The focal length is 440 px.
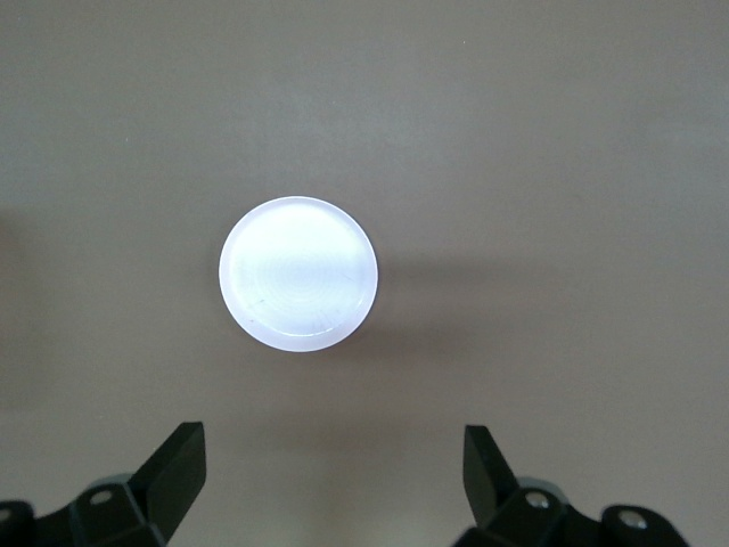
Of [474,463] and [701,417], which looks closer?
[474,463]

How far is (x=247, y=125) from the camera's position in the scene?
500 mm

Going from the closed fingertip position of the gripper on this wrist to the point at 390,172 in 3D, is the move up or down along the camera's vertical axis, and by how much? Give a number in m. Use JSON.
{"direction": "up", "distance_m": 0.179}

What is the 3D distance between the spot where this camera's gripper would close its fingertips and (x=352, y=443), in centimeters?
43.5

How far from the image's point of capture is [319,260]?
52.5 cm

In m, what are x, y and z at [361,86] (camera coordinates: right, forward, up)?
(-0.006, 0.495, 0.213)

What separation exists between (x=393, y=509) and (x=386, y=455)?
0.265ft

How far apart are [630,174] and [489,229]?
17.8cm

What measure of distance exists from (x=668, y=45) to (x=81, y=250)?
0.72 meters

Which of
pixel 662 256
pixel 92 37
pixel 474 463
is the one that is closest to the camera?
pixel 474 463

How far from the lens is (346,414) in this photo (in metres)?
0.56

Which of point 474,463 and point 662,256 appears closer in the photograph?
point 474,463

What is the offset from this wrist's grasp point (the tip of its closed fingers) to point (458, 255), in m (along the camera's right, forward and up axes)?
(0.120, 0.366, 0.083)

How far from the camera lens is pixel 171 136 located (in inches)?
19.72

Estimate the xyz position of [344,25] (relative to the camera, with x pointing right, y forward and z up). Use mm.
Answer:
(-25, 483, 275)

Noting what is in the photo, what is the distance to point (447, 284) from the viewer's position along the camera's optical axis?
1.758 feet

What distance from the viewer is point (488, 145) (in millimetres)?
508

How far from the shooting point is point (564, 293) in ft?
1.77

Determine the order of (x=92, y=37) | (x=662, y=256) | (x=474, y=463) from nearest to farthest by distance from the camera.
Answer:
(x=474, y=463)
(x=92, y=37)
(x=662, y=256)

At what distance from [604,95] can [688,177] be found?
0.14 meters

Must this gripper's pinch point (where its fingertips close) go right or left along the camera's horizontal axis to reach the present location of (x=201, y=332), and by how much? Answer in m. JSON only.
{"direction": "left", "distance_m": 0.194}

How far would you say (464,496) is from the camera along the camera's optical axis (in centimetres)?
57.9

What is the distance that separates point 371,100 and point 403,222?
143 millimetres

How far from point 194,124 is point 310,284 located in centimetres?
22.5

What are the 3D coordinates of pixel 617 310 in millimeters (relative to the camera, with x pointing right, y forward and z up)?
(311, 544, -44)

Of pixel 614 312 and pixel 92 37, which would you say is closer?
pixel 92 37

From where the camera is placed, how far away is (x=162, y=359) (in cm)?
54.8
